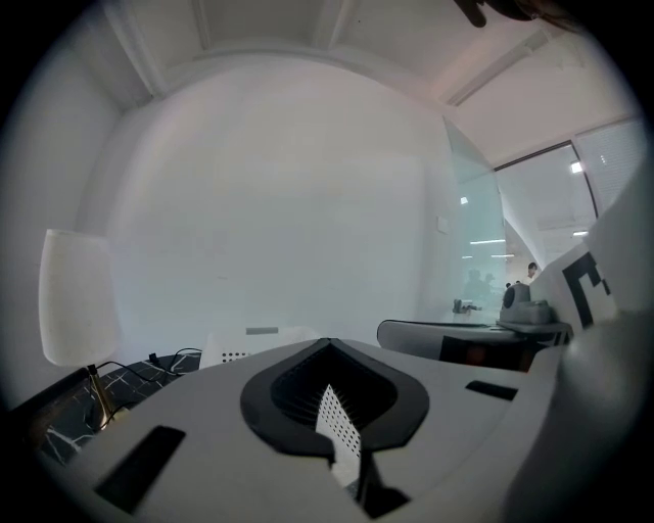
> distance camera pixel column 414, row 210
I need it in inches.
~28.2 inches
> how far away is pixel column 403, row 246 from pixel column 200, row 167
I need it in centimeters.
~97.2 centimeters
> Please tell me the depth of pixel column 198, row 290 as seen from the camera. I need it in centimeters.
~47.9 centimeters
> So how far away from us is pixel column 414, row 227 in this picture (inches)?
~28.1 inches
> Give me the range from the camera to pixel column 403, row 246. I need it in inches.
~27.3 inches
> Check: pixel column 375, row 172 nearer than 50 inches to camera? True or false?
True
